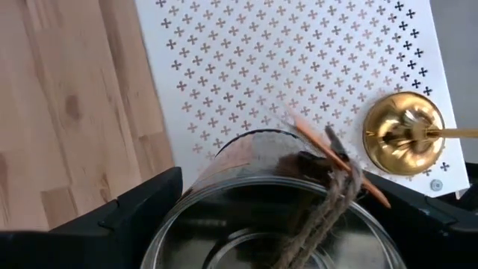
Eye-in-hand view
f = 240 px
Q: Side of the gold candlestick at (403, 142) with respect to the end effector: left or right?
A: The answer is right.
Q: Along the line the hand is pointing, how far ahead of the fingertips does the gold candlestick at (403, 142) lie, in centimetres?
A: That'd be 7.3 centimetres.
